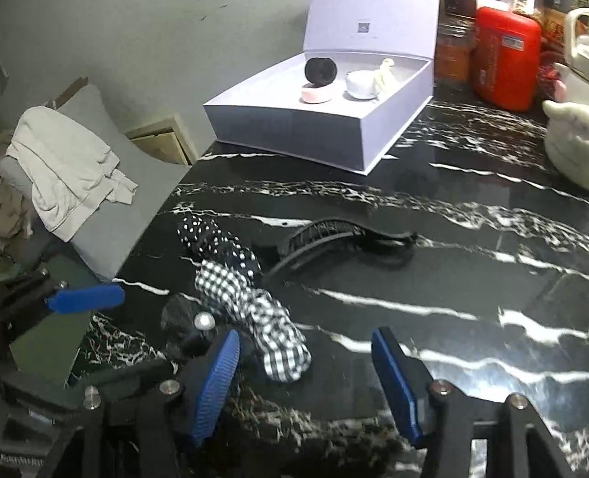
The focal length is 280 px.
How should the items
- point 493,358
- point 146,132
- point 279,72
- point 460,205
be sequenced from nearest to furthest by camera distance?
1. point 493,358
2. point 460,205
3. point 279,72
4. point 146,132

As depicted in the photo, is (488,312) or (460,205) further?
(460,205)

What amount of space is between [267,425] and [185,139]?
3.094ft

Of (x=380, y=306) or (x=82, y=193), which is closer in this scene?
(x=380, y=306)

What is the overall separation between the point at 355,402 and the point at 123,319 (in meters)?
0.20

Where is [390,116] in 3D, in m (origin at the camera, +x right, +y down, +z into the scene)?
(0.091, -0.120, 0.240)

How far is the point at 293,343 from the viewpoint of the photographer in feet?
0.44

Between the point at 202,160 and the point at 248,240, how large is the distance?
0.17 metres

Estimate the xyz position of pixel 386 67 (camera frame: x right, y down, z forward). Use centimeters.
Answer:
(11.8, -22.8, 30.3)

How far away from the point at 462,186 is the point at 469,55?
0.28 meters

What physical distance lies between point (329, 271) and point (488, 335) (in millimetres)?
114

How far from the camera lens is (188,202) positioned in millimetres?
281

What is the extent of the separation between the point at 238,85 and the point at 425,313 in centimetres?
35.8

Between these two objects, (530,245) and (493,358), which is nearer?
(493,358)

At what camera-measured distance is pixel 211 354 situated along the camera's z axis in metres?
0.09

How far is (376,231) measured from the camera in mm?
176

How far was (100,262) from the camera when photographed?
0.66 meters

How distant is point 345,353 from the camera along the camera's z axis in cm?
14.8

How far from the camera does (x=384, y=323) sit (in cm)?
15.4

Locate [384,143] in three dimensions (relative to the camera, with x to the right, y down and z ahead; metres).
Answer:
(0.086, -0.094, 0.250)

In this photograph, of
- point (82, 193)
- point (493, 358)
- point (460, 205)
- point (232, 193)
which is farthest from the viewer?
point (82, 193)

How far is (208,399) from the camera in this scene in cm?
7.4

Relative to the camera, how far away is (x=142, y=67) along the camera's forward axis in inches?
26.53
